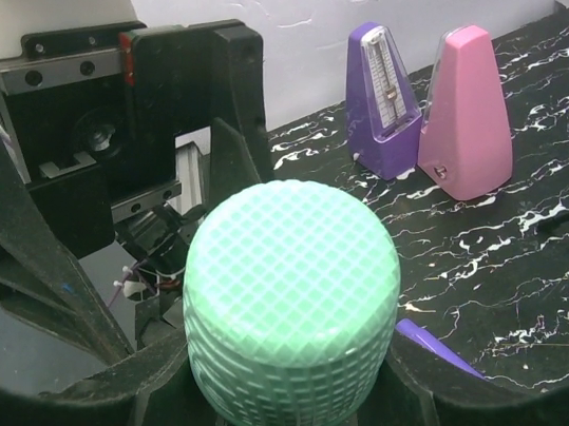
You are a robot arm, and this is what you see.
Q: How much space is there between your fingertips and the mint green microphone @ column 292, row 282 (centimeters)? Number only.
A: 6.8
